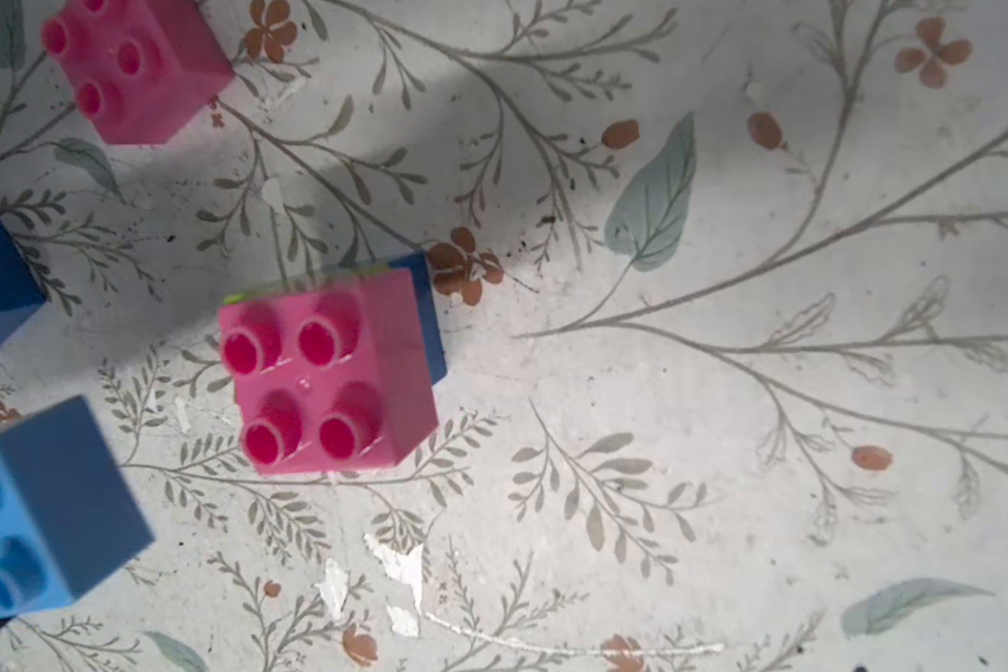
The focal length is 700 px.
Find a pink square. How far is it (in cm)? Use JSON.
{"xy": [323, 352], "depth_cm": 12.3}
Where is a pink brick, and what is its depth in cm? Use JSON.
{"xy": [137, 51], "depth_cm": 16.9}
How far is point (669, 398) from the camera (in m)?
0.167
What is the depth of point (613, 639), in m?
0.185
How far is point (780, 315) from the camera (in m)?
0.156
